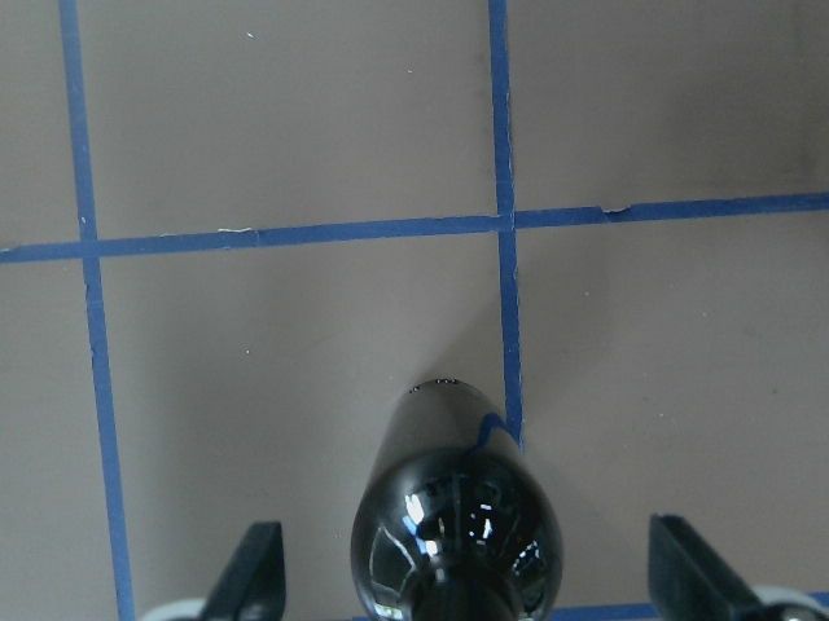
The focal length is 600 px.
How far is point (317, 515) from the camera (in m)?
0.357
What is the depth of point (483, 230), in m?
0.342
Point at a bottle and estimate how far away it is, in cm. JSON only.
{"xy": [456, 537], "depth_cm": 18.1}
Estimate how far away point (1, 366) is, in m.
0.352
